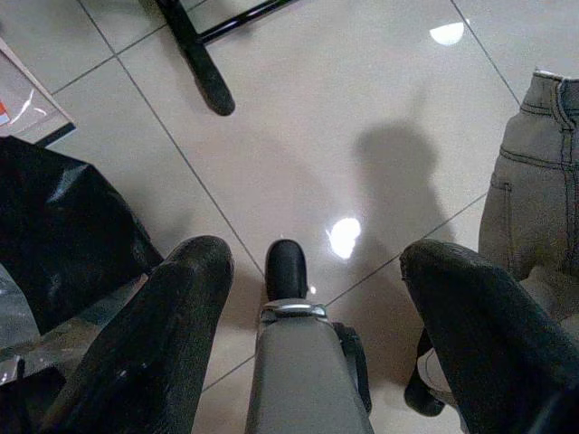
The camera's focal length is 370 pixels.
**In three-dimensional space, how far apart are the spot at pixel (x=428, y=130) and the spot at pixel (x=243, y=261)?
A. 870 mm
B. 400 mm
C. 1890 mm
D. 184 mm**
B

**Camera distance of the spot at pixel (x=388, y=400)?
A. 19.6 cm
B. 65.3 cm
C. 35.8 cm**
B

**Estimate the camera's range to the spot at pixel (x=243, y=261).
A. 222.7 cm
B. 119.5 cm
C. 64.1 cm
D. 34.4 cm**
C

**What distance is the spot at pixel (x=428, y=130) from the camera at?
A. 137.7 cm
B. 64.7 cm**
B

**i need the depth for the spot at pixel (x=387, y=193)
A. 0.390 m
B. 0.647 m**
B

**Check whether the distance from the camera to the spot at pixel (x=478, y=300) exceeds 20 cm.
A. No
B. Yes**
A

